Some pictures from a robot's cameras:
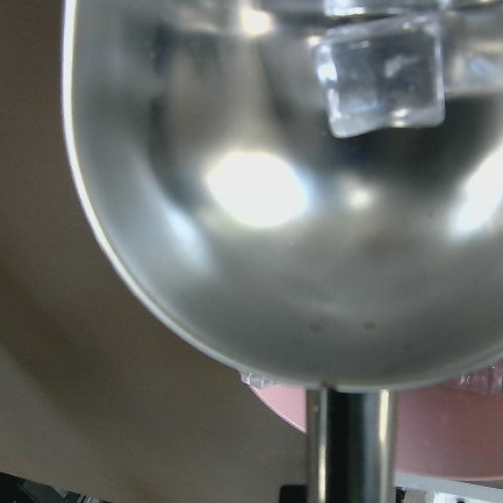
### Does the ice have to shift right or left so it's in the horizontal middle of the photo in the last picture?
Left.

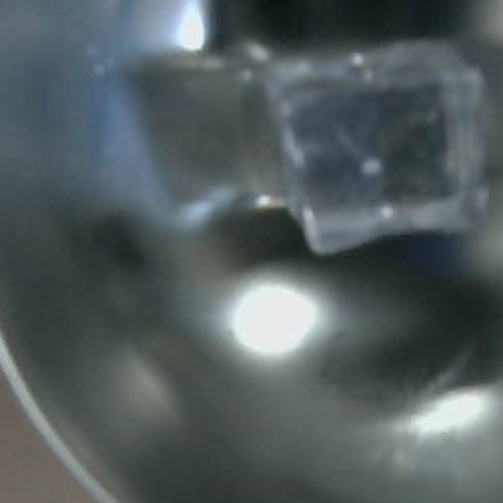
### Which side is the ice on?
Right.

